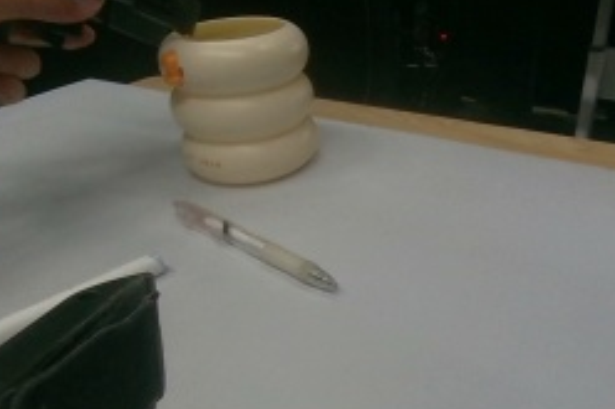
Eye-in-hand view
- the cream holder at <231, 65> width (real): 3.7 in.
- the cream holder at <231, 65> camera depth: 13.3 in.
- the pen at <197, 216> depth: 13.4 in.
